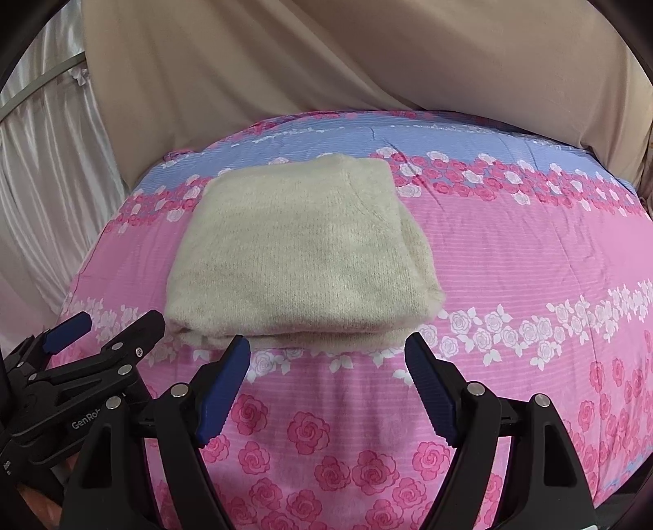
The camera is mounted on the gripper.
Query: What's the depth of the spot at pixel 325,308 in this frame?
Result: It's about 0.189m away.
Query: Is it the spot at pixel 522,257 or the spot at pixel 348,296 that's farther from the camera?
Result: Probably the spot at pixel 522,257.
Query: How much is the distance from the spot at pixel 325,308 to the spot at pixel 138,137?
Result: Around 0.659m, point to point.
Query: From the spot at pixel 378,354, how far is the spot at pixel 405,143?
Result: Roughly 0.385m in a straight line.
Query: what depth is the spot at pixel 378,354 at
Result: It's about 0.199m away.
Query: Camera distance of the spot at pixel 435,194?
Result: Maybe 0.316m.
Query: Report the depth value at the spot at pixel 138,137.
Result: I'd estimate 0.437m.
